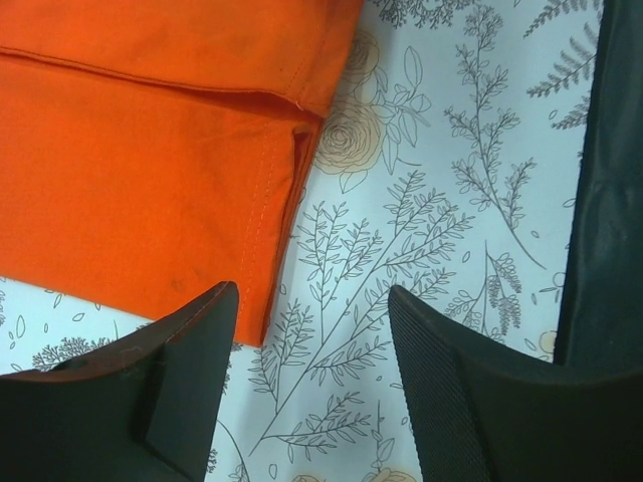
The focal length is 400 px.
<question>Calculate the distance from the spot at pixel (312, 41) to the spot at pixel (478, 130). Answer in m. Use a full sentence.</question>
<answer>The distance from the spot at pixel (312, 41) to the spot at pixel (478, 130) is 0.090 metres.</answer>
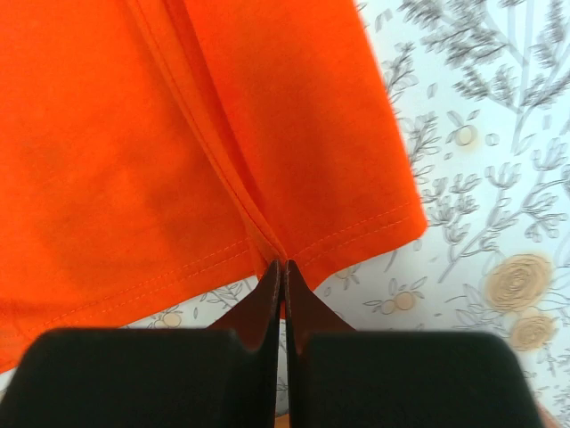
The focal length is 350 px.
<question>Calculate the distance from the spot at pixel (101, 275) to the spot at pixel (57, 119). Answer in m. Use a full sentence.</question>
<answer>The distance from the spot at pixel (101, 275) to the spot at pixel (57, 119) is 0.077 metres.</answer>
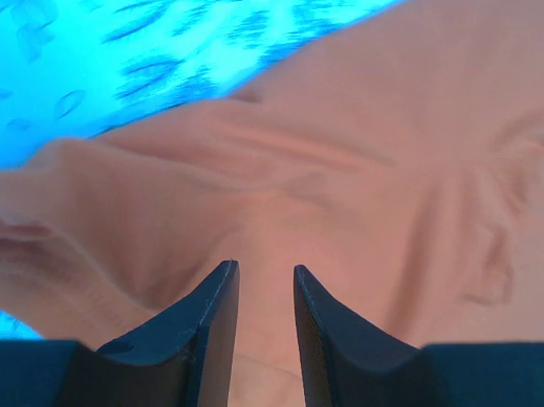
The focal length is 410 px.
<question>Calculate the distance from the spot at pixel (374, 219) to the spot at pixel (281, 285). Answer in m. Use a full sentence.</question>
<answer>The distance from the spot at pixel (374, 219) to the spot at pixel (281, 285) is 0.058 metres.</answer>
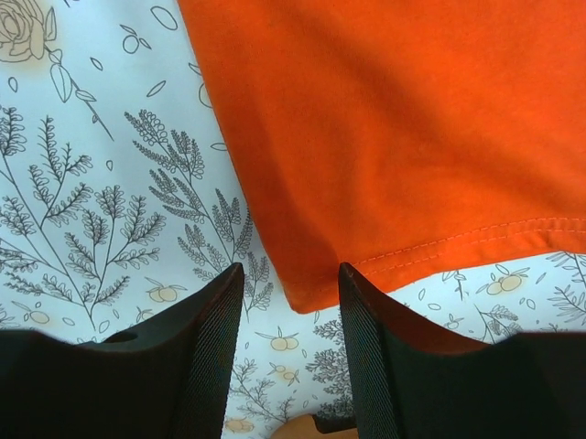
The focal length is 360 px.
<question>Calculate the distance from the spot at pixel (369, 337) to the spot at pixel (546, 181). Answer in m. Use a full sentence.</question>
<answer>The distance from the spot at pixel (369, 337) to the spot at pixel (546, 181) is 0.105 metres.</answer>
